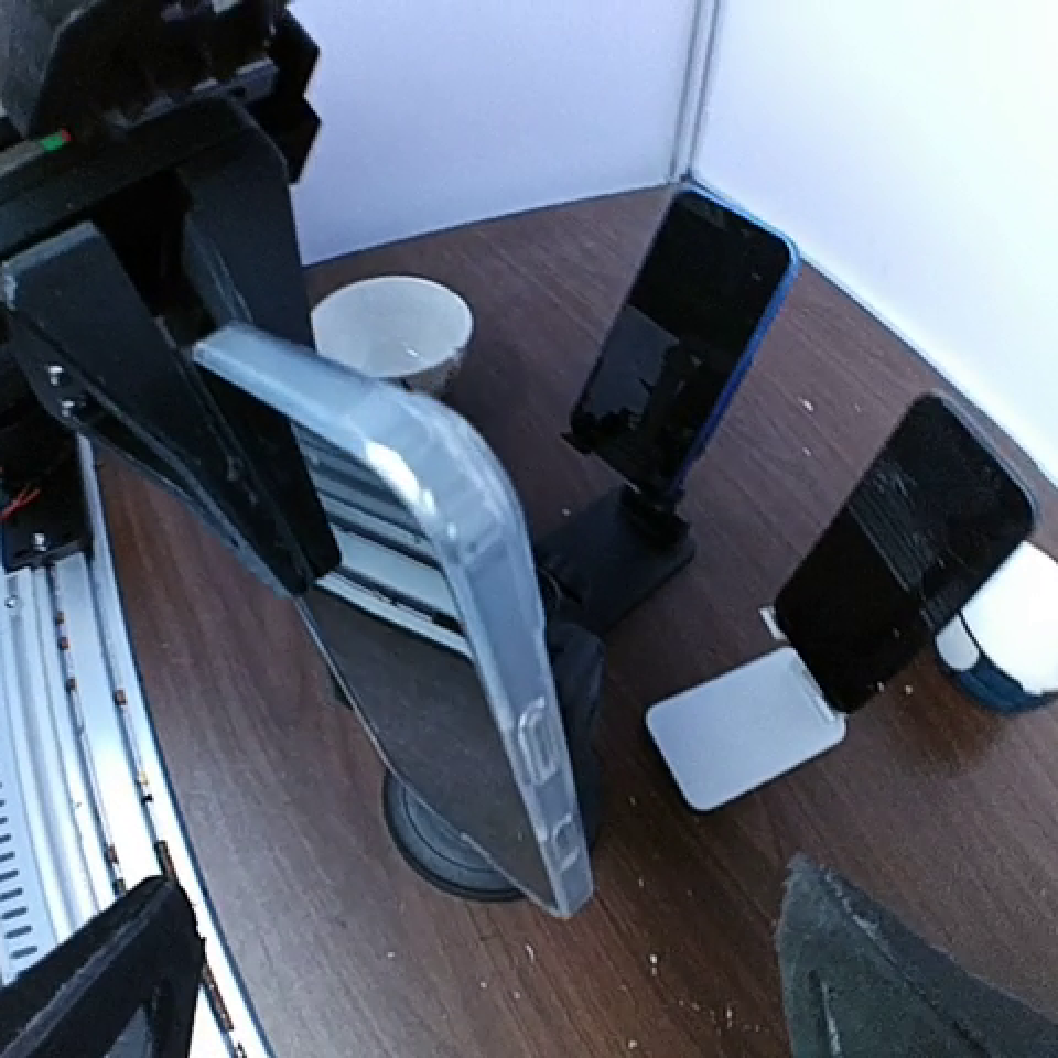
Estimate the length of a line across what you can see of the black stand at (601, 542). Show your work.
True size ≈ 7.0 cm
Edges: (577, 514), (648, 596)
Apparent size = sqrt((648 - 577)^2 + (596 - 514)^2) = 108 px
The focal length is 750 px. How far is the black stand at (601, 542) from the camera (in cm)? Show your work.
Distance = focal length * true size / apparent size = 750 * 7.0 / 108 = 48.6 cm
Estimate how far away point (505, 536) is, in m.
0.085
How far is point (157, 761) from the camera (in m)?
0.374
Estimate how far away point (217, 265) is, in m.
0.116
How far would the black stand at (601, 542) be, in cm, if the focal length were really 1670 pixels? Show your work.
Distance = focal length * true size / apparent size = 1670 * 7.0 / 108 = 108.2 cm
